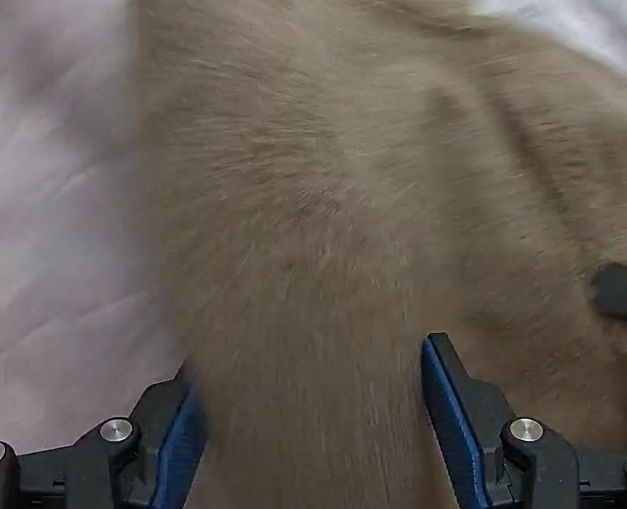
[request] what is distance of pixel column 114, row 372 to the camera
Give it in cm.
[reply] ~15.1 cm
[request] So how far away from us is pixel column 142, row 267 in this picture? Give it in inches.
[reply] ~6.1 in
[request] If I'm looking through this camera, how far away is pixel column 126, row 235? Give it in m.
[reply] ~0.155 m
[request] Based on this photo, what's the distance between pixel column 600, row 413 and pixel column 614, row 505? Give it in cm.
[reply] ~14.9 cm
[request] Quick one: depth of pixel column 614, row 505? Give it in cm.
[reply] ~6.3 cm
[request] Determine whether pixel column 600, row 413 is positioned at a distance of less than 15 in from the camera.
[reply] yes
